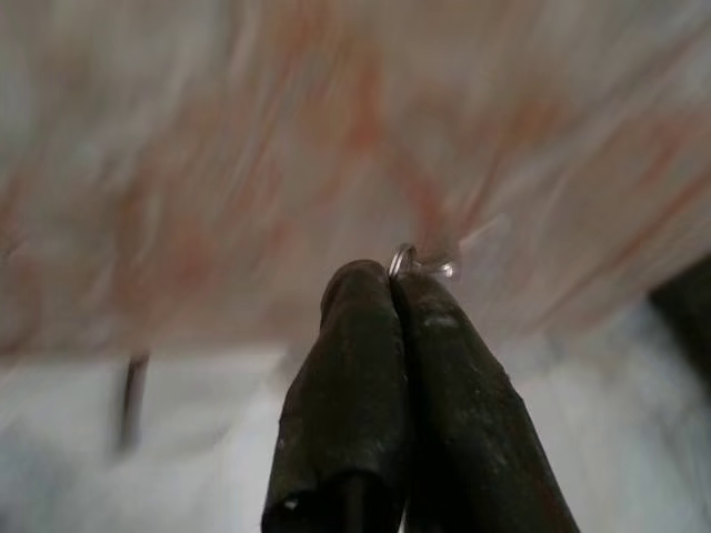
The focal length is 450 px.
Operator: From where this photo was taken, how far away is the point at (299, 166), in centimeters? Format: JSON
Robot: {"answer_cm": 28.8}
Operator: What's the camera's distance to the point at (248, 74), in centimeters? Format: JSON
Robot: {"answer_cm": 22.8}
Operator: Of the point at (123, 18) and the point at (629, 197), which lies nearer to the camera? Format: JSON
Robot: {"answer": "point at (123, 18)"}
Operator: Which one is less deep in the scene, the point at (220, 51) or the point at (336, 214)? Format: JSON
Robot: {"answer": "point at (220, 51)"}
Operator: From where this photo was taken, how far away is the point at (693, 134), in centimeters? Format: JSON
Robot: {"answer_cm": 33.4}
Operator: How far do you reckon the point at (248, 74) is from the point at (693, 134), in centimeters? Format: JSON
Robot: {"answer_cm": 32.8}
